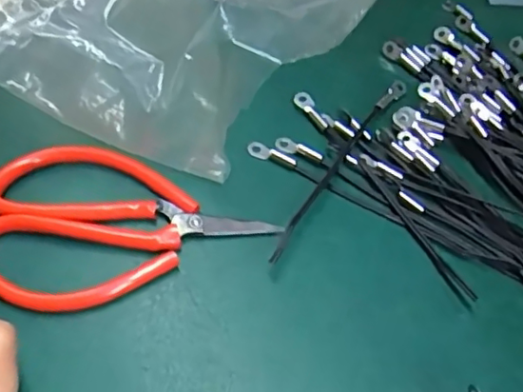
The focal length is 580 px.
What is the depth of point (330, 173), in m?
0.265
